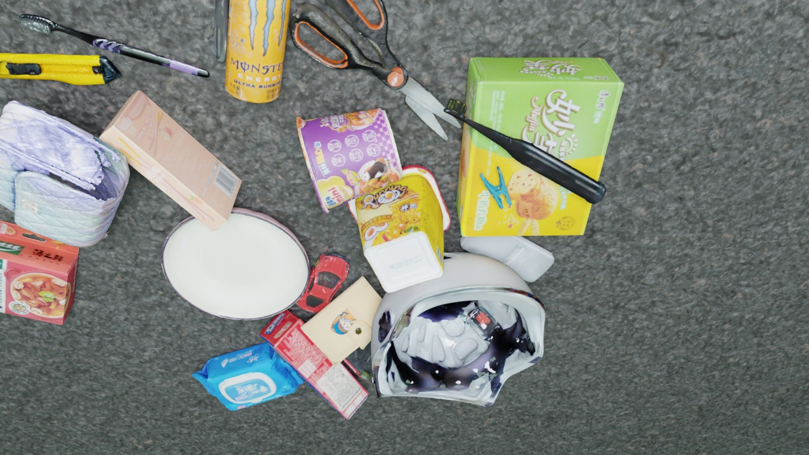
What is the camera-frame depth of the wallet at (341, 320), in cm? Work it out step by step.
Edge pixels: (318, 348), (380, 296)
Physical size across the line of sight ≈ 11.6 cm
Size in pixels = sqrt((380 - 318)^2 + (348 - 296)^2) = 81 px
Focal length ≈ 580 px
Distance from the camera = focal length * physical size / size in pixels = 580 * 11.6 / 81 = 83.1 cm
